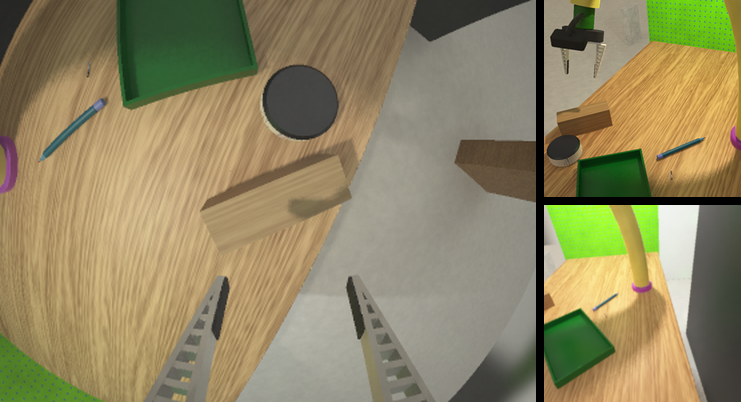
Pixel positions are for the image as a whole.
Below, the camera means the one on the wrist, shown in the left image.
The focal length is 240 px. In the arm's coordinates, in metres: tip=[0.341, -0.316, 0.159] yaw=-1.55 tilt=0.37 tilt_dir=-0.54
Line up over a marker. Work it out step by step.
Marker: at (72, 128)
Going straight down, the gripper lands at: (266, 230)
Gap right in the picture ≈ -0.243 m
Gap up in the picture ≈ 0.116 m
Picture right, in the arm's axes = (cos(yaw), sin(yaw)) = (cos(-1.55), sin(-1.55)) = (0.021, -1.000)
Picture up, in the arm's axes = (-sin(yaw), cos(yaw)) = (1.000, 0.021)
Move = gap right * picture right + gap up * picture up = -0.243 * (0.021, -1.000) + 0.116 * (1.000, 0.021) = (0.111, 0.245) m
Goal = tip + move = (0.341, -0.316) + (0.111, 0.245) = (0.452, -0.071) m
Length of the move = sqrt(0.111^2 + 0.245^2) = 0.269 m
Lined up already (within 0.02 m)? 0.269 >= 0.02, so no
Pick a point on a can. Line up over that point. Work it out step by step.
Can: at (299, 103)
Going straight down, the gripper lands at: (266, 230)
Gap right in the picture ≈ 0.039 m
Gap up in the picture ≈ 0.126 m
Picture right, in the arm's axes = (cos(yaw), sin(yaw)) = (cos(-1.55), sin(-1.55)) = (0.021, -1.000)
Picture up, in the arm's axes = (-sin(yaw), cos(yaw)) = (1.000, 0.021)
Move = gap right * picture right + gap up * picture up = 0.039 * (0.021, -1.000) + 0.126 * (1.000, 0.021) = (0.127, -0.036) m
Goal = tip + move = (0.341, -0.316) + (0.127, -0.036) = (0.468, -0.352) m
Length of the move = sqrt(0.127^2 + (-0.036)^2) = 0.132 m
Lined up already (within 0.02 m)? 0.132 >= 0.02, so no
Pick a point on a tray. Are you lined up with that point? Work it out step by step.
Tray: at (180, 20)
Going straight down, the gripper lands at: (266, 230)
Gap right in the picture ≈ -0.102 m
Gap up in the picture ≈ 0.244 m
Picture right, in the arm's axes = (cos(yaw), sin(yaw)) = (cos(-1.55), sin(-1.55)) = (0.021, -1.000)
Picture up, in the arm's axes = (-sin(yaw), cos(yaw)) = (1.000, 0.021)
Move = gap right * picture right + gap up * picture up = -0.102 * (0.021, -1.000) + 0.244 * (1.000, 0.021) = (0.242, 0.107) m
Goal = tip + move = (0.341, -0.316) + (0.242, 0.107) = (0.583, -0.209) m
Length of the move = sqrt(0.242^2 + 0.107^2) = 0.265 m
Lined up (within 0.02 m)? 0.265 >= 0.02, so no
